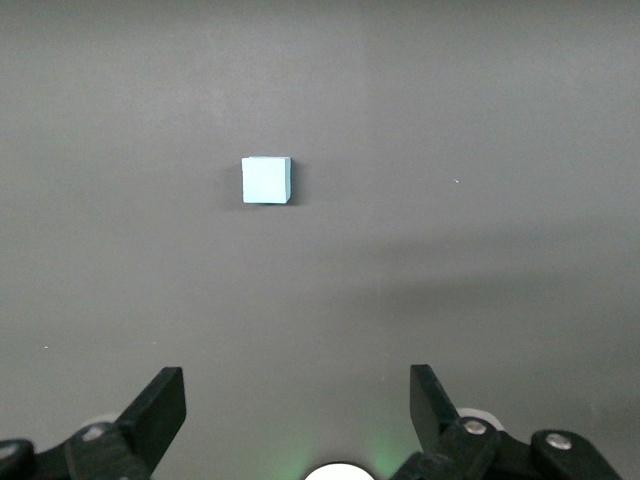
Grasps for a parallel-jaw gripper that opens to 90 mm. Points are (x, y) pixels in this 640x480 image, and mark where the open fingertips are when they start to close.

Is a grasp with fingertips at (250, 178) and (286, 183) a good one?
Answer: No

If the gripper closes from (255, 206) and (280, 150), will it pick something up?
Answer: Yes

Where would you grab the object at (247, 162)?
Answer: [[240, 179], [295, 179]]

